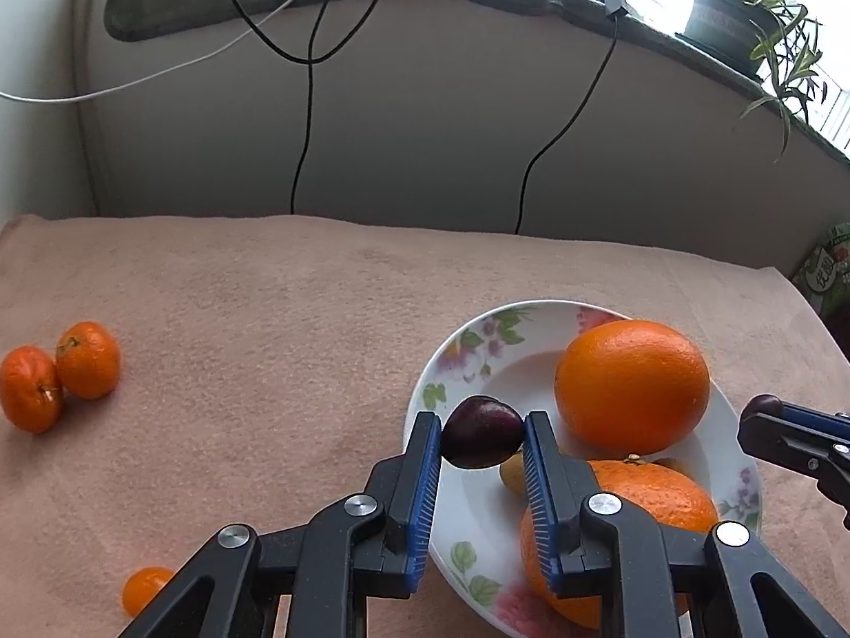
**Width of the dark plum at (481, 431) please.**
2.1cm

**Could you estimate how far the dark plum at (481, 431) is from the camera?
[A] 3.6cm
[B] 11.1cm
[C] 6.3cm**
[B]

